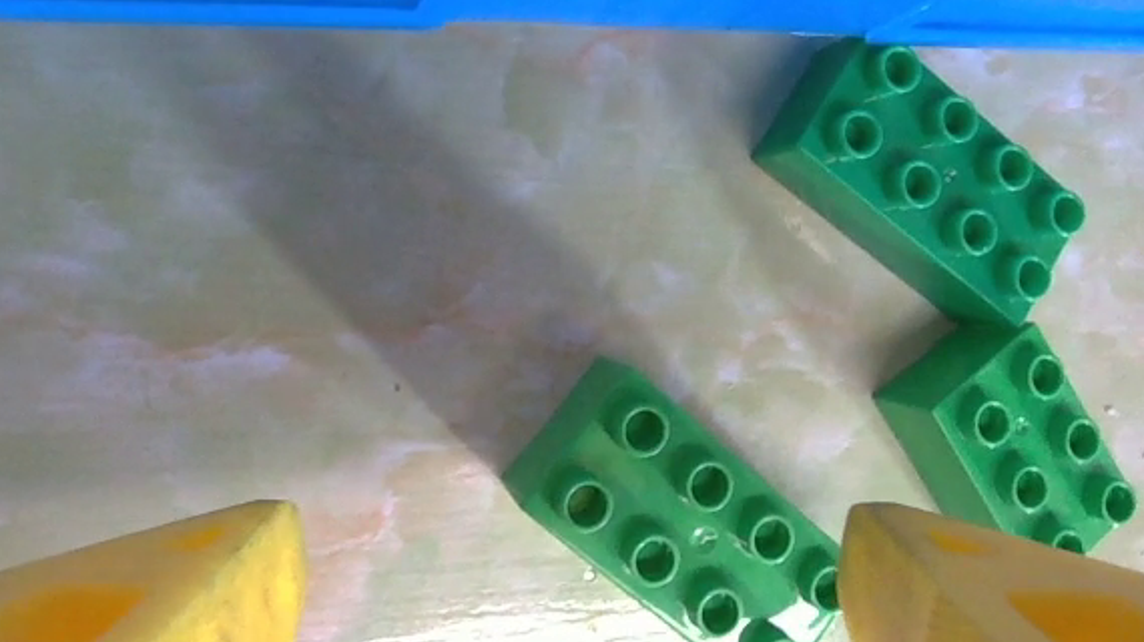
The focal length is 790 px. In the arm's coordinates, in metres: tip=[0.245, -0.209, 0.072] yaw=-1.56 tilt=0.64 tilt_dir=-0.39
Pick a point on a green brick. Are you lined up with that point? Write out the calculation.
Green brick: at (623, 476)
Where the gripper would land, going straight down: (486, 420)
Offset right in the picture ≈ 0.022 m
Offset up in the picture ≈ -0.008 m
Picture right, in the arm's axes = (cos(yaw), sin(yaw)) = (cos(-1.56), sin(-1.56)) = (0.011, -1.000)
Picture up, in the arm's axes = (-sin(yaw), cos(yaw)) = (1.000, 0.011)
Move = offset right * picture right + offset up * picture up = 0.022 * (0.011, -1.000) + (-0.008) * (1.000, 0.011) = (-0.008, -0.022) m
Goal = tip + move = (0.245, -0.209) + (-0.008, -0.022) = (0.237, -0.231) m
Distance to move = sqrt((-0.008)^2 + (-0.022)^2) = 0.023 m
Lined up (within 0.02 m)? 0.023 >= 0.02, so no
